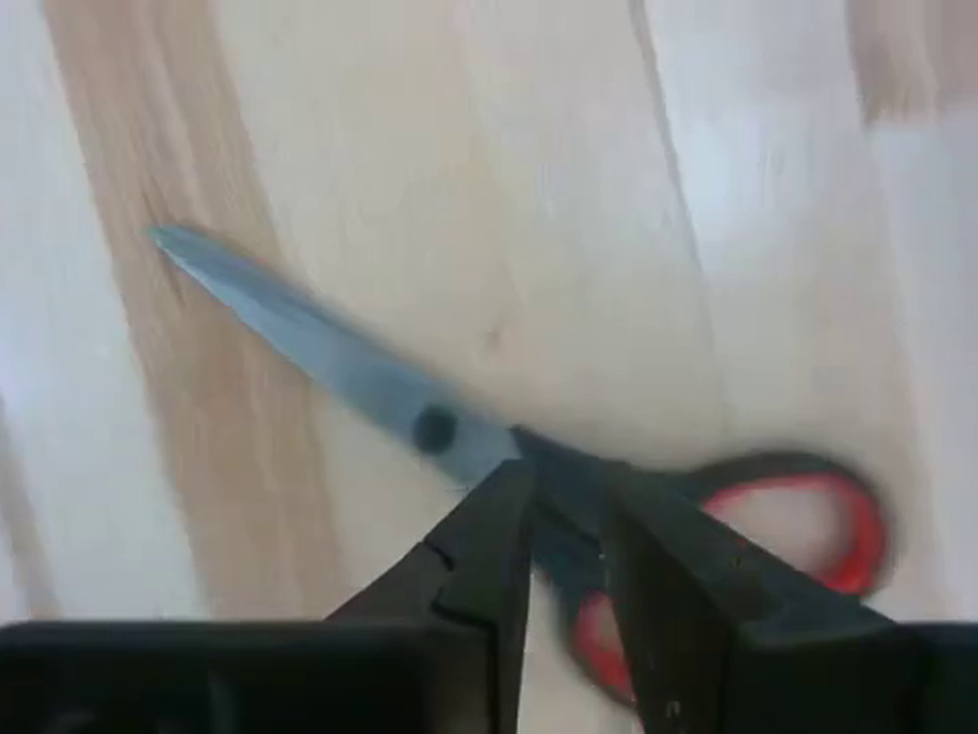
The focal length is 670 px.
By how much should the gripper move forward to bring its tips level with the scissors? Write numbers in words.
Forty-eight millimetres.
